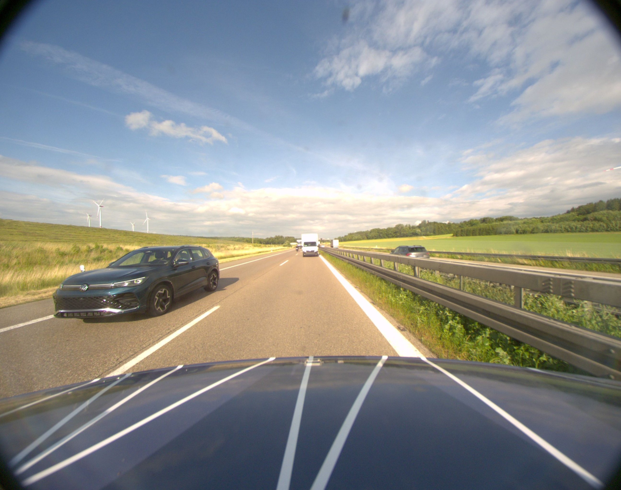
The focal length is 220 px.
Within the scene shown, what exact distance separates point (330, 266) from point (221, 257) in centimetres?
1961

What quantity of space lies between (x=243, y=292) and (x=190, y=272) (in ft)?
6.85

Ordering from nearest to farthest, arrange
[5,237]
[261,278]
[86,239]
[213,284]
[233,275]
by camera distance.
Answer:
[213,284] → [261,278] → [233,275] → [5,237] → [86,239]

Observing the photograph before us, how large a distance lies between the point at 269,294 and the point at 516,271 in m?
15.0

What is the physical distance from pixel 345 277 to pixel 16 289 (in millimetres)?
14352

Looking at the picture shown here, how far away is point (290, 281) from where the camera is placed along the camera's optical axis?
1000 centimetres

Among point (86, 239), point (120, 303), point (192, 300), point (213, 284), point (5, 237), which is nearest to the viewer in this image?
point (120, 303)

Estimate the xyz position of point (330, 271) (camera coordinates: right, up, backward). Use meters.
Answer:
(1.13, -1.46, -13.38)

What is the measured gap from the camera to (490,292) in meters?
2.89

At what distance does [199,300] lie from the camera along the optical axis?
276 inches

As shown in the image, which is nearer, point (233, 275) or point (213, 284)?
point (213, 284)

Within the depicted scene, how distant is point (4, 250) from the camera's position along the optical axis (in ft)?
67.4

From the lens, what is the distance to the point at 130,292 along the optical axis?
446 cm

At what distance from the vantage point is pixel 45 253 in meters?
23.3

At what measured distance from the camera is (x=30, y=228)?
136 ft

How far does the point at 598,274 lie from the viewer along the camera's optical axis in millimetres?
11530

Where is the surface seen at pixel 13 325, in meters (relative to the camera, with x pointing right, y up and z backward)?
(-7.26, -1.89, -5.30)

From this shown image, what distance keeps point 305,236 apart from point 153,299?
82.8ft

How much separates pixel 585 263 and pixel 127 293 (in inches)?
839

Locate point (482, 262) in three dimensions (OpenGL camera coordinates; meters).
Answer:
(15.09, -1.35, -19.26)

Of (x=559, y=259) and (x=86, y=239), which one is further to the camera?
(x=86, y=239)

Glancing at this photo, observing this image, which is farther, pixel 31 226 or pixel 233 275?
pixel 31 226

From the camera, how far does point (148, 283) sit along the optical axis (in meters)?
4.78
